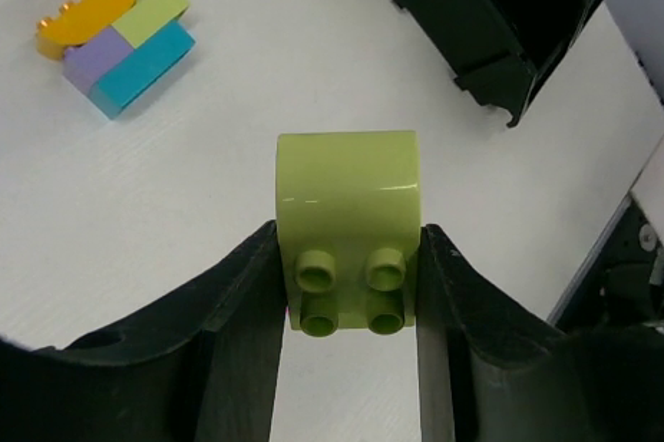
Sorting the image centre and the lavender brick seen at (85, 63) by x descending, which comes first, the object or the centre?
the centre

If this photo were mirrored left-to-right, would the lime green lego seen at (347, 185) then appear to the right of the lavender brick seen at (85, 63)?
no

